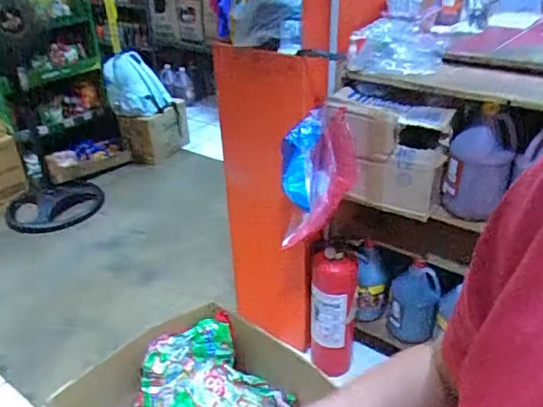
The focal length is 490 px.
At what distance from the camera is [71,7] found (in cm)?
236.0

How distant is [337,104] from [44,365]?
128.7 cm

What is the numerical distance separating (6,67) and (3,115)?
44.3 centimetres

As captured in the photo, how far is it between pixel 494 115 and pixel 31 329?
1618mm

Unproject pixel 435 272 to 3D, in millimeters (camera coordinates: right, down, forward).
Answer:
(476, 201, 1425)

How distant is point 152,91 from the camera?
8.891 feet

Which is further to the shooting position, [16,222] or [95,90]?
[95,90]

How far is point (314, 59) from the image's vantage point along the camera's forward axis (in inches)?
47.47

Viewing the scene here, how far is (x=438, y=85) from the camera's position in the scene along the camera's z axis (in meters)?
1.153

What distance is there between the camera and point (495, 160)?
1.125 meters

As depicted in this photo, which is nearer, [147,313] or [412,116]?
[412,116]

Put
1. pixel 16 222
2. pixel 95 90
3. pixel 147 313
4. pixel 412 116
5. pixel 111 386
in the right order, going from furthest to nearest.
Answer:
pixel 95 90
pixel 16 222
pixel 147 313
pixel 412 116
pixel 111 386

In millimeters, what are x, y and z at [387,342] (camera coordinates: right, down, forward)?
(389, 467, 1652)

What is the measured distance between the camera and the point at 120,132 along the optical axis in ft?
8.900

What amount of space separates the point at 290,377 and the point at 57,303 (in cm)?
132.9

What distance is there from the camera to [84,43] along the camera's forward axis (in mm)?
2505

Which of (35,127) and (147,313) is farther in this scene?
(35,127)

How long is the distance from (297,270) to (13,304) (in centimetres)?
106.2

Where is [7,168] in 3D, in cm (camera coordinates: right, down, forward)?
(-132.1, -17.6, 246.7)

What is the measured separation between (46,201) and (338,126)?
6.041ft

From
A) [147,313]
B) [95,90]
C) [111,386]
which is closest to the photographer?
[111,386]

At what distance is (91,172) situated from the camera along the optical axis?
9.043ft

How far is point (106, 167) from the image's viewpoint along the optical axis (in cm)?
279.3
